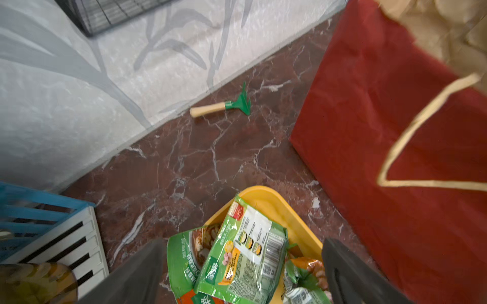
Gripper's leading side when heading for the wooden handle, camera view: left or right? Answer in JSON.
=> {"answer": "left"}
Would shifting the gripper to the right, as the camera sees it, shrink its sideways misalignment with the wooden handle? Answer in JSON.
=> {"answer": "no"}
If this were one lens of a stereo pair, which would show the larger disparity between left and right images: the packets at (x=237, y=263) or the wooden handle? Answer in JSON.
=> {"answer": "the packets"}
